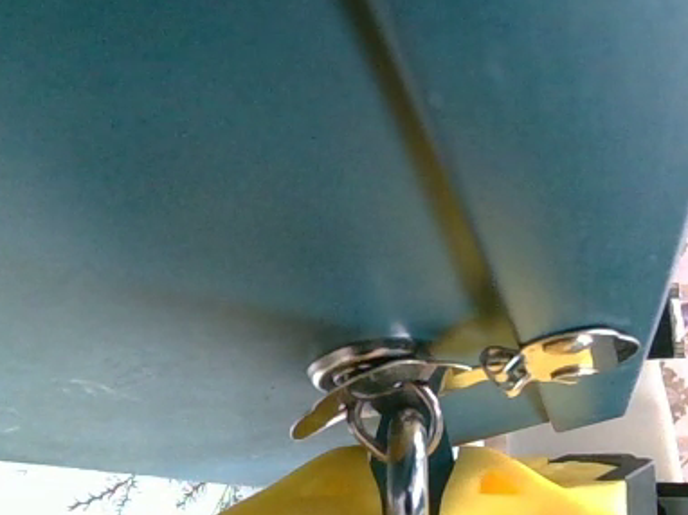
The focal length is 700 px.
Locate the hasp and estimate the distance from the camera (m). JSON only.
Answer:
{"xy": [364, 368], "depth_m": 0.087}

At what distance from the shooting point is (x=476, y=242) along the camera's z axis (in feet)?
0.215

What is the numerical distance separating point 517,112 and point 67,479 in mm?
122

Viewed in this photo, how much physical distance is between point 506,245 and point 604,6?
2.9 cm

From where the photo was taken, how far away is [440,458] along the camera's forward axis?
8.6 centimetres

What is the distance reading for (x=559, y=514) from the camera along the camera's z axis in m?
0.072

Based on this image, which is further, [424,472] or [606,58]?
[424,472]

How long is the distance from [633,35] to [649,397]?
18.6 cm

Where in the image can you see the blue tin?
(175, 69)

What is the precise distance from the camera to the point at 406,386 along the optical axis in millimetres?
86

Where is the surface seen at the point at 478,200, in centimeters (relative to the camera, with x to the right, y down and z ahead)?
(1.2, -0.5, 5.9)

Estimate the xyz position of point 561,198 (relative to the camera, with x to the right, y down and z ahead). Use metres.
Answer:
(0.019, -0.005, 0.059)

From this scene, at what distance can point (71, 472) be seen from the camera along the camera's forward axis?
0.460 ft

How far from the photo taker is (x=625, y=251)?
68mm

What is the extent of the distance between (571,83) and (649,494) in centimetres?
13.2

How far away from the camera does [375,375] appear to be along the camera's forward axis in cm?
8.5

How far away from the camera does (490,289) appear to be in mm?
74
